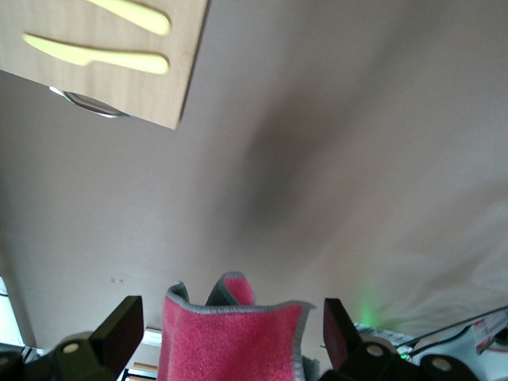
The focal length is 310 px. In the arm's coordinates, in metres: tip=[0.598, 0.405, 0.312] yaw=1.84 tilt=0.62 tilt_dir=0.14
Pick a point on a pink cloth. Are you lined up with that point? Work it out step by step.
Pink cloth: pixel (240, 340)
Where the gripper would land, going straight down: (265, 78)
Error right in the picture: about -0.002 m
Error up in the picture: about -0.070 m
Picture right, in the arm's axes = (cos(yaw), sin(yaw)) = (cos(1.84), sin(1.84)) = (-0.266, 0.964)
Picture up, in the arm's axes = (-sin(yaw), cos(yaw)) = (-0.964, -0.266)
Move = error right * picture right + error up * picture up = -0.002 * (-0.266, 0.964) + (-0.070) * (-0.964, -0.266) = (0.068, 0.017) m
Goal = tip + move = (0.598, 0.405) + (0.068, 0.017) = (0.666, 0.422) m
Length of the move = sqrt(0.068^2 + 0.017^2) = 0.070 m
Lined up (within 0.02 m)? 0.070 >= 0.02, so no
